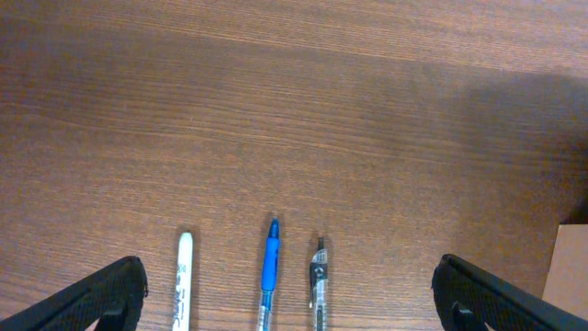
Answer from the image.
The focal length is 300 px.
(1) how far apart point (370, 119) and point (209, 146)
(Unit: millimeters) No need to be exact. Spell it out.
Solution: one hundred fifty-three millimetres
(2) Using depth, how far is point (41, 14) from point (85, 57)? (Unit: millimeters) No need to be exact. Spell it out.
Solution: seventy millimetres
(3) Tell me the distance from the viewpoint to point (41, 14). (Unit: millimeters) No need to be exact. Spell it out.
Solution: two hundred ninety-nine millimetres
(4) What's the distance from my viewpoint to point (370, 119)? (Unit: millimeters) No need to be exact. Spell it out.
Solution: two hundred eighty-four millimetres
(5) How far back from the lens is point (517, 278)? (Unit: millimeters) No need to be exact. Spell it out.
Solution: two hundred fifty-five millimetres
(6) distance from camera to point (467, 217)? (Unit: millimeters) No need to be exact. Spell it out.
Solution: two hundred sixty-five millimetres
